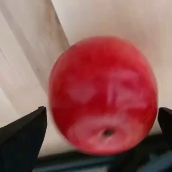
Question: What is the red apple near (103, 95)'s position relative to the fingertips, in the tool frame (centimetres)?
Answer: The fingertips need to go 0.4 centimetres to the left, 2.7 centimetres up and 3.1 centimetres back.

